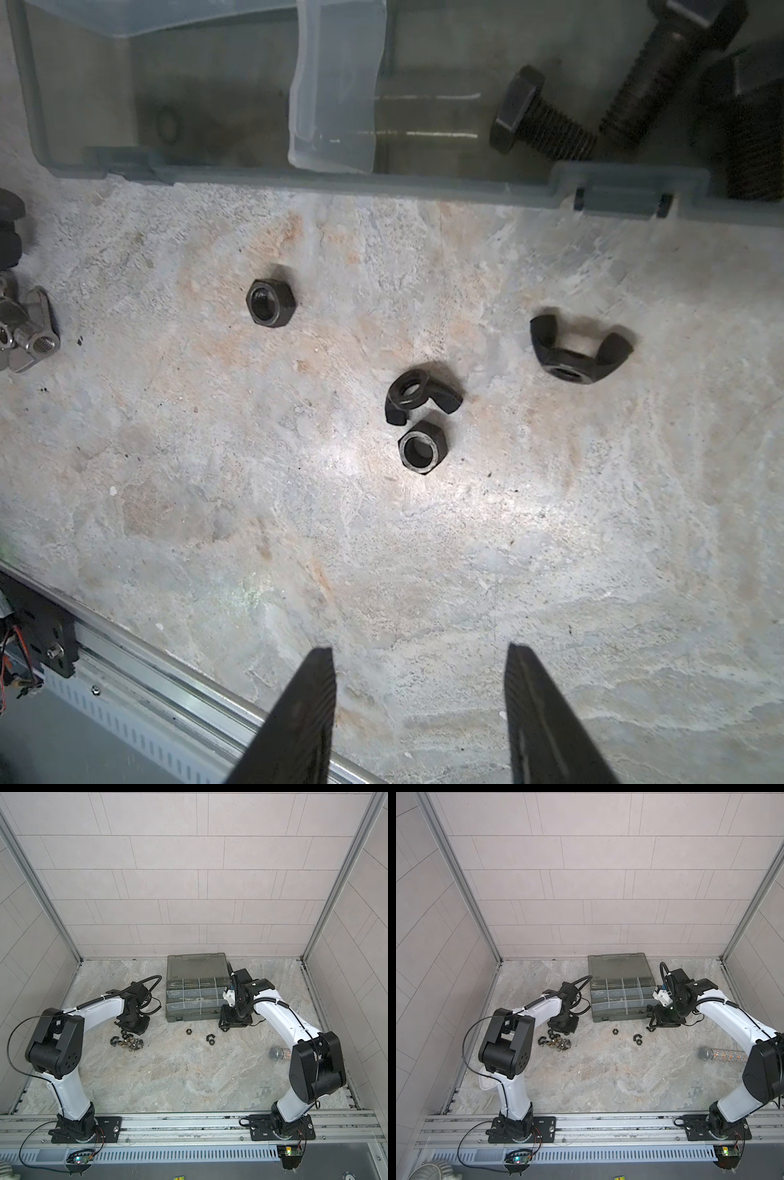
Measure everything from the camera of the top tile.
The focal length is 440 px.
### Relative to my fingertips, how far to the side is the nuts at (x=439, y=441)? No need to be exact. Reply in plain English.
The sideways correction needed to align the end effector with the nuts at (x=439, y=441) is 11 mm right.

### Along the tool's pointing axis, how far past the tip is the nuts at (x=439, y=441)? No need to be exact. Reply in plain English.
Along the tool axis, the nuts at (x=439, y=441) sits beyond the tool tip by 117 mm.

